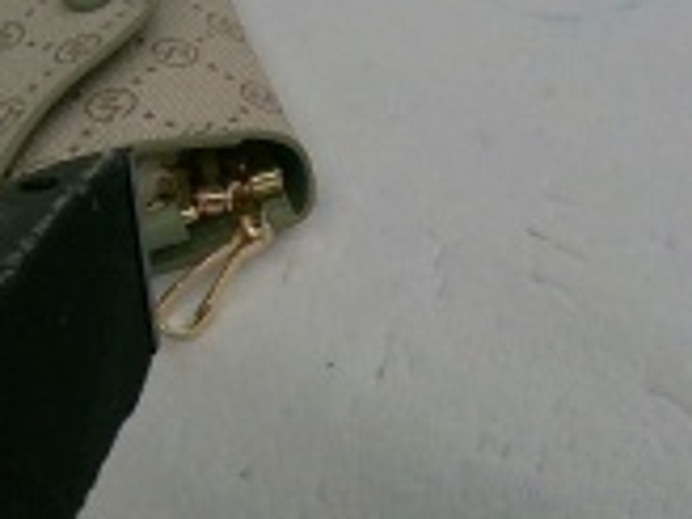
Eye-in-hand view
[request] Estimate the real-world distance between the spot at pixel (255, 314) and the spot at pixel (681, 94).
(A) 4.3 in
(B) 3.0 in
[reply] A
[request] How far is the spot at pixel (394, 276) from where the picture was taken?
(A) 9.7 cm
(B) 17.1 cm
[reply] B
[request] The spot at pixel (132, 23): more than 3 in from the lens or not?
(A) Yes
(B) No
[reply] A
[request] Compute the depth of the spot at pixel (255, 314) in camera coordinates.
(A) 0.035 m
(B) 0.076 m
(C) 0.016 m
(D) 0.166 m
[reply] D
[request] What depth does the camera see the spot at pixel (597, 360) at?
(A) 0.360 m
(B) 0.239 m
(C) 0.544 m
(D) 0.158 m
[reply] D
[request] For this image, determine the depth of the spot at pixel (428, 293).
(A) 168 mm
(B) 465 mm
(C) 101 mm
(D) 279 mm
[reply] A
